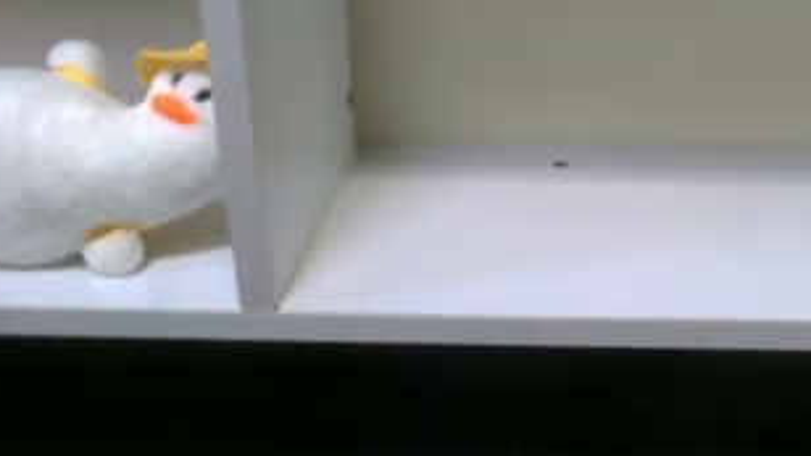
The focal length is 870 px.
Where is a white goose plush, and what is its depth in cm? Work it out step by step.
Position in the image: (75, 167)
Edges: (11, 69), (11, 264)
Span in pixels = 264 - 69 = 195 px
True span ≈ 7.4 cm
Depth = focal length × true span / span in pixels = 870 × 7.4 / 195 = 33.0 cm
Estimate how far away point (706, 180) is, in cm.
43.6
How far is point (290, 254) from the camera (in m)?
0.334
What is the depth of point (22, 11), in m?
0.432
